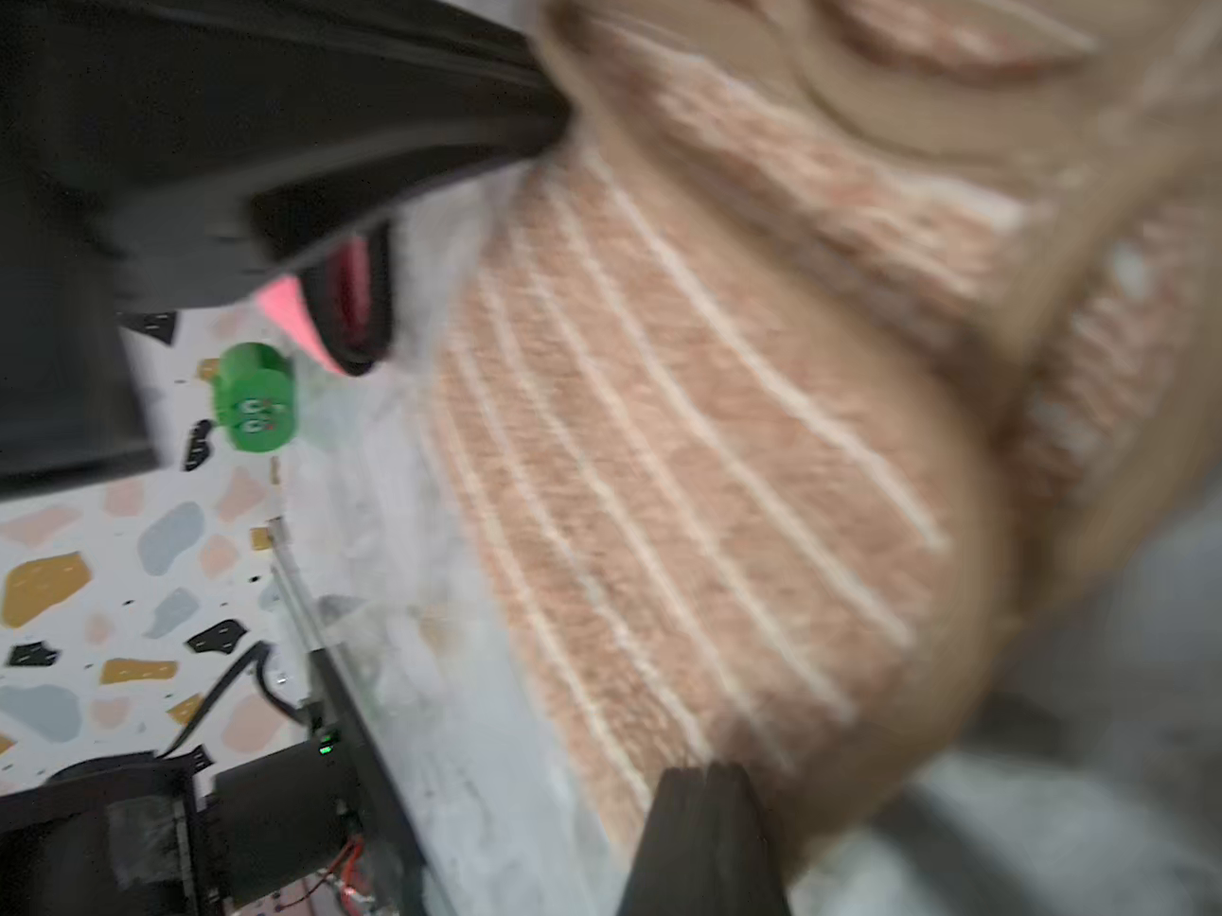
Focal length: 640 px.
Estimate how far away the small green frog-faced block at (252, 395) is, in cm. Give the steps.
Physical size ≈ 6.8 cm
Edges: (250, 342), (256, 452)
Size in pixels = √((256 - 250)² + (452 - 342)²) = 110 px
Distance from the camera = focal length × physical size / size in pixels = 640 × 6.8 / 110 = 39.6 cm
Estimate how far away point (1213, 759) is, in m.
0.062
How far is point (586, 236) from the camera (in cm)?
10.6
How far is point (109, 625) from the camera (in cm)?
52.9
